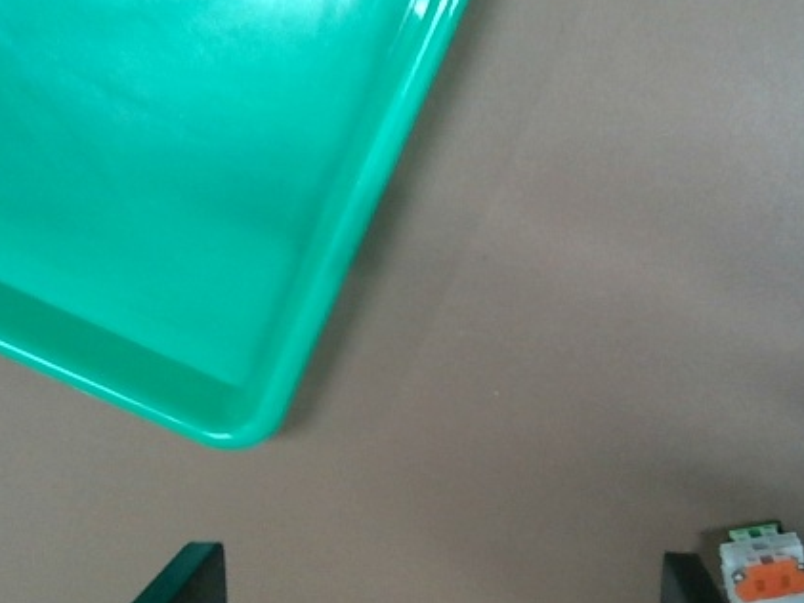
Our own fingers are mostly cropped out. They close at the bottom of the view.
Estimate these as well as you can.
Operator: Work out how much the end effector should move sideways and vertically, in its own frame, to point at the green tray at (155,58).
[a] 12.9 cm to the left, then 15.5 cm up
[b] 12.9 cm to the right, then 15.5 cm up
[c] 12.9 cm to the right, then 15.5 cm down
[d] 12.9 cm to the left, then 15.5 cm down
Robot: [a] 12.9 cm to the left, then 15.5 cm up
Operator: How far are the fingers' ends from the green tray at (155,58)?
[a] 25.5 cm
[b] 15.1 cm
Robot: [a] 25.5 cm
